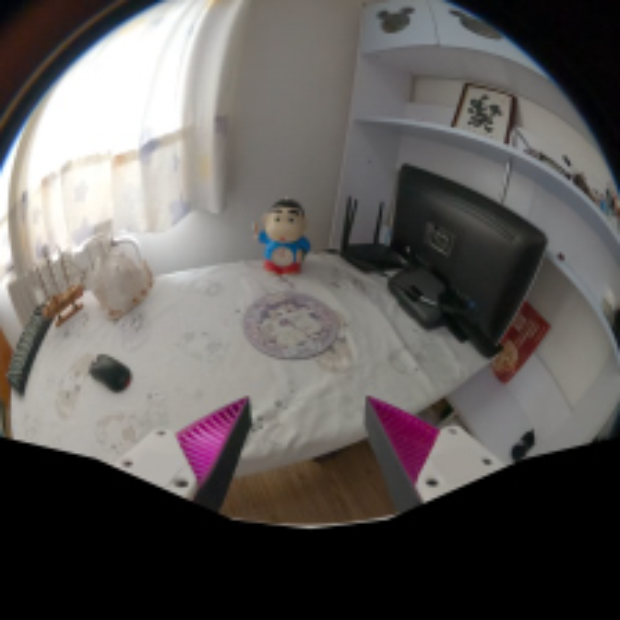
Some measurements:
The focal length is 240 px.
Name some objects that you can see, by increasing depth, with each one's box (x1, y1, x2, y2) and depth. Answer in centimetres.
1. black computer monitor: [390, 163, 548, 352]; 44.5 cm
2. clear glass pitcher: [89, 235, 152, 321]; 46.2 cm
3. round patterned placemat: [244, 293, 340, 360]; 55.8 cm
4. cartoon boy figurine: [255, 199, 310, 274]; 60.7 cm

